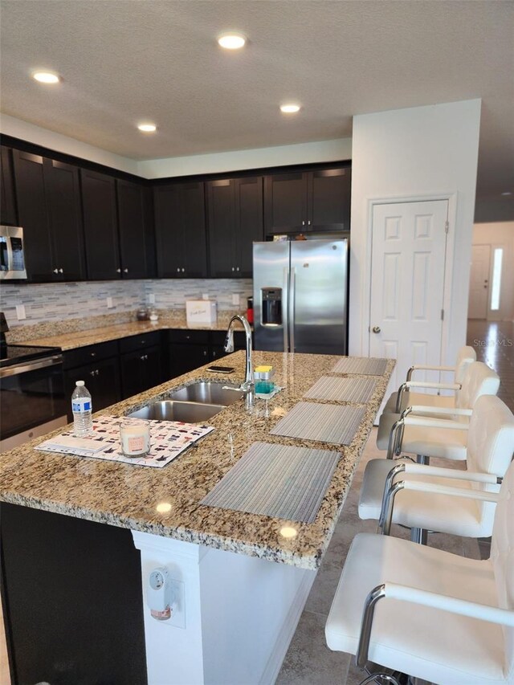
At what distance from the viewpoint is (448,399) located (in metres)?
2.64

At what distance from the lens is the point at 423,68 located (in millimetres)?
2727

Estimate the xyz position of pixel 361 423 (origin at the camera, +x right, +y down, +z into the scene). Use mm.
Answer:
(386, 299, 1614)

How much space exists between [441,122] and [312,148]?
1.31 meters

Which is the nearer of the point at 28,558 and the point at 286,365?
the point at 28,558

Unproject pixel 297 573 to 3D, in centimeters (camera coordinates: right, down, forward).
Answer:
(17, 97, 184)

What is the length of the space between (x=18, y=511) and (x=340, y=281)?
3065 mm

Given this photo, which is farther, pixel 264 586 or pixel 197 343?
pixel 197 343

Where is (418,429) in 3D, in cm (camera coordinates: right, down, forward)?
(81, 43, 220)

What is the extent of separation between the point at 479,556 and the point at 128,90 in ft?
11.5

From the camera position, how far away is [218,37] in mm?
2318

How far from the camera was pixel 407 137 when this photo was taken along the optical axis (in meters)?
3.55

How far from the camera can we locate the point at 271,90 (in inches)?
118

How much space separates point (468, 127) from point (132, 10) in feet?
8.45

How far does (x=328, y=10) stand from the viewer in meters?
2.10

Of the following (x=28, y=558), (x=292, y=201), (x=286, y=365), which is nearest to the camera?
(x=28, y=558)

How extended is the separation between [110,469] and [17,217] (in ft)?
9.27

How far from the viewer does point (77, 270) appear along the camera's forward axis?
155 inches

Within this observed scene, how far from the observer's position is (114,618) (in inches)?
46.4

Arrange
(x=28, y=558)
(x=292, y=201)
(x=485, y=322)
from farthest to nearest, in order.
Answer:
(x=485, y=322), (x=292, y=201), (x=28, y=558)

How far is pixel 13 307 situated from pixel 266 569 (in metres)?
3.23

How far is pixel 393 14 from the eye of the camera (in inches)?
83.7

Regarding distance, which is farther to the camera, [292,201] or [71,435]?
[292,201]
